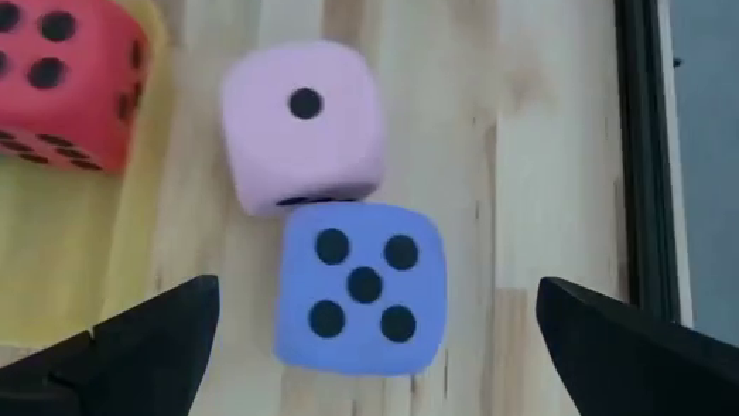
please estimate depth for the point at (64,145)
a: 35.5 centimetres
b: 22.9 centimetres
b
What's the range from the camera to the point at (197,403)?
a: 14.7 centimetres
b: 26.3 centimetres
b
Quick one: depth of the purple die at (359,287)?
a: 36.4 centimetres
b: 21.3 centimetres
b
